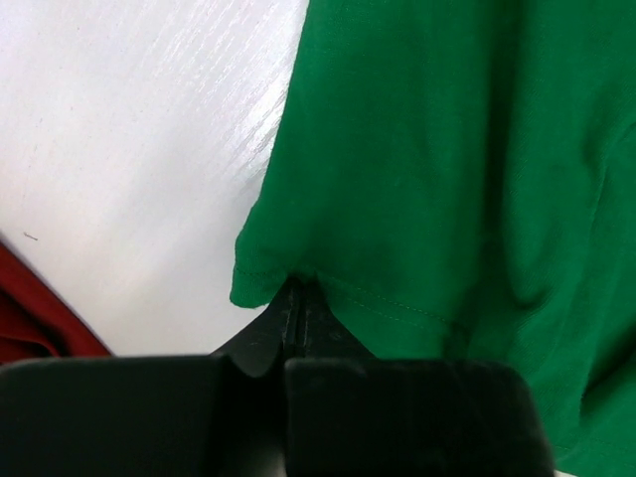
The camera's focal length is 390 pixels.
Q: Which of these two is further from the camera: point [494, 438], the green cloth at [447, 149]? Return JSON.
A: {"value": "green cloth at [447, 149]"}
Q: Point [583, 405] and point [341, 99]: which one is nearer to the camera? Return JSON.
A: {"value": "point [341, 99]"}
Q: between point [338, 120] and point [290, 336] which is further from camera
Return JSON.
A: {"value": "point [338, 120]"}
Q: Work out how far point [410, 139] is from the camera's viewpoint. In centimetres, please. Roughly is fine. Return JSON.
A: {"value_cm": 12}
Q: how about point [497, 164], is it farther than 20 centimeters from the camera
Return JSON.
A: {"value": false}
